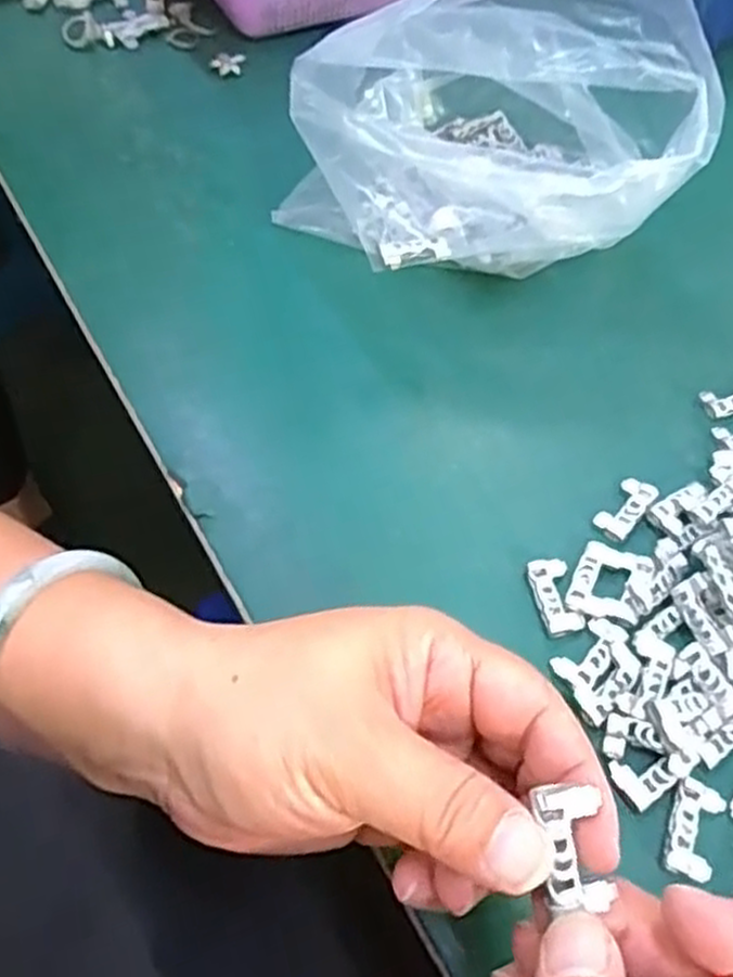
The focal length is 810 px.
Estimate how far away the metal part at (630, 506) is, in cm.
34.4
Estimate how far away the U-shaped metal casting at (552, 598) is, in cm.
31.8
